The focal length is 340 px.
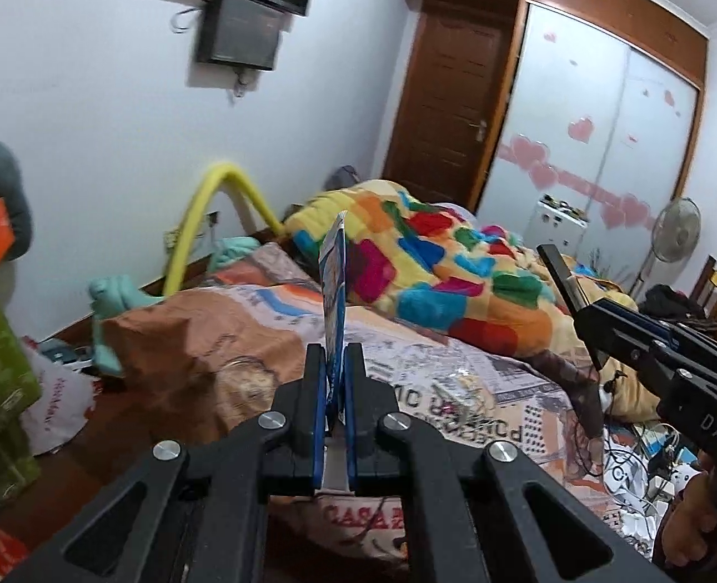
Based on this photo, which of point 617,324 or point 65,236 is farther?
point 65,236

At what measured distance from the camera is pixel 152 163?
98.5 centimetres

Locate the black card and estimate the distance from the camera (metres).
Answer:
(558, 269), 0.160 metres

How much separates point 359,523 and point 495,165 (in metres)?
2.29

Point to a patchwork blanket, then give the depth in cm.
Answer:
(447, 272), 96.5 cm

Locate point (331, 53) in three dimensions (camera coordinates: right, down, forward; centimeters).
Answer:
(-13.6, -139.1, 165.2)

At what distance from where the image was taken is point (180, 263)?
3.973ft

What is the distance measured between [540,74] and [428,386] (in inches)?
88.42

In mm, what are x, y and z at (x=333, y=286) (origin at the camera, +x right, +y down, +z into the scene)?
(-10, -2, 131)

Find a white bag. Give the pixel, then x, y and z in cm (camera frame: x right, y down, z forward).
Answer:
(59,405), at (-79.0, 32.8, 61.2)

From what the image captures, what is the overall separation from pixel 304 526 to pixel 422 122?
3.06m

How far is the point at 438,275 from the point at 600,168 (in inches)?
73.66

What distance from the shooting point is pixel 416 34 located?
238.6cm

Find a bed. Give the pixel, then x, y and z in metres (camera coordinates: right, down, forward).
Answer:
(516, 382), at (0.335, 0.194, 0.650)

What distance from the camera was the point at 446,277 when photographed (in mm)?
951

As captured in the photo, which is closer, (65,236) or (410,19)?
(65,236)

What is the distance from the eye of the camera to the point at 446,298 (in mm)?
819

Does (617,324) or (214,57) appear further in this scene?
(214,57)

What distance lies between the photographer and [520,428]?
54.2cm

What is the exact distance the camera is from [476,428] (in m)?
0.53

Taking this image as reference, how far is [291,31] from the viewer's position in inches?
49.88
